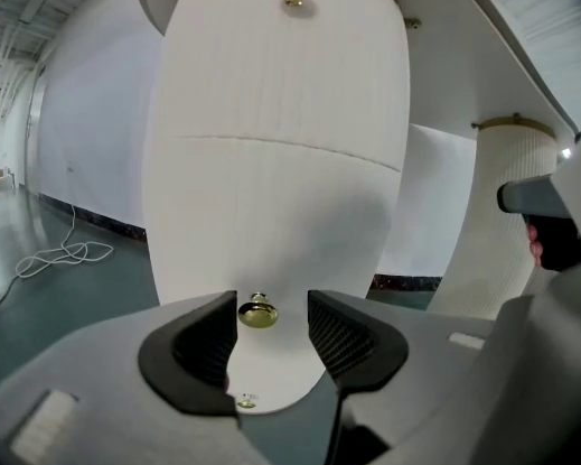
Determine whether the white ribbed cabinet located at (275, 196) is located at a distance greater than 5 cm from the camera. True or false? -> True
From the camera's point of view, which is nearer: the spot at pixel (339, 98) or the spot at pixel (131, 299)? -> spot at pixel (339, 98)
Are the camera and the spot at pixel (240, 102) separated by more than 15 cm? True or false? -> False
